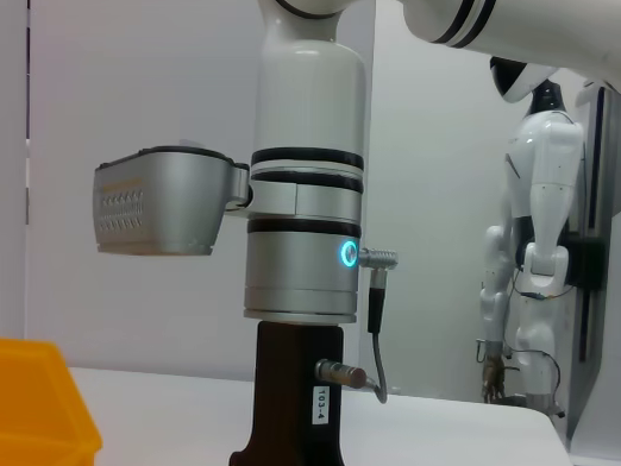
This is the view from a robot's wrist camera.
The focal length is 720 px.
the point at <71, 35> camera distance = 83.5 cm.
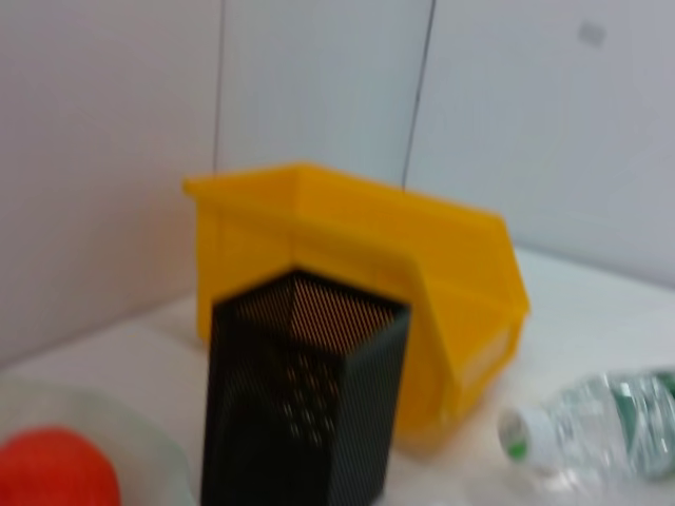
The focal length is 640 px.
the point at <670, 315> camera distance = 67.2 cm.
